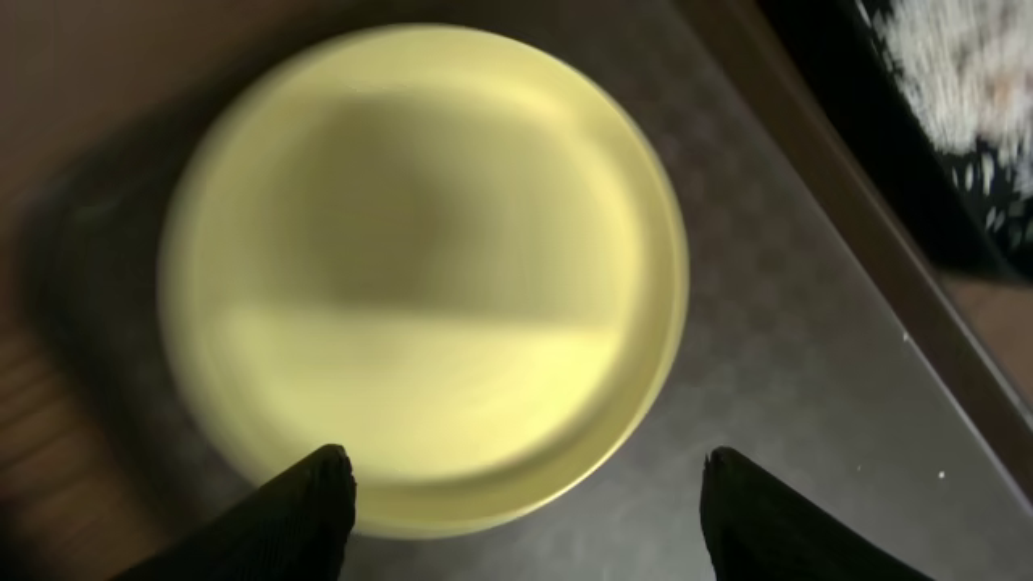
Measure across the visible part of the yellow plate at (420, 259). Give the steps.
True size ≈ 21.2 cm
Opposite edges: (186, 171), (661, 387)
Size in the image = √((661 − 186)² + (387 − 171)²) = 522 px
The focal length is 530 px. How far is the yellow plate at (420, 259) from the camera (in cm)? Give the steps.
Distance = focal length × true size / size in the image = 530 × 21.2 / 522 = 21.5 cm
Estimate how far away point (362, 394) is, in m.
0.204
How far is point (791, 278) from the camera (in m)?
0.216
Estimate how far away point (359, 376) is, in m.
0.205
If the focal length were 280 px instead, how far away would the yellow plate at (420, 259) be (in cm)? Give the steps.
Distance = focal length × true size / size in the image = 280 × 21.2 / 522 = 11.4 cm
